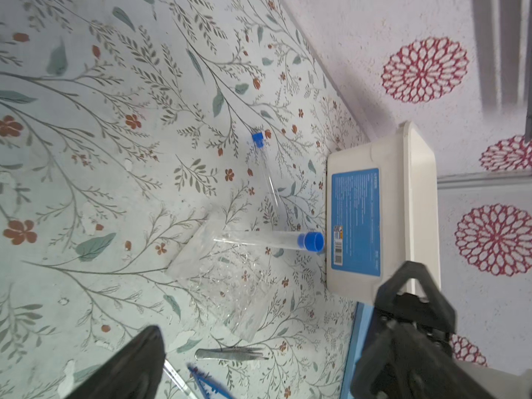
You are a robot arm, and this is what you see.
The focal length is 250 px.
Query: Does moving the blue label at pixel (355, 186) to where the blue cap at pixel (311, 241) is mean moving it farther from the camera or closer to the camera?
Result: Closer
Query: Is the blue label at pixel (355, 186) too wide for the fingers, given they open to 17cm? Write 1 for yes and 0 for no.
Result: 0
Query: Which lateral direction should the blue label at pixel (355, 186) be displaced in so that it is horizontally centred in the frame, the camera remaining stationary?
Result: Left
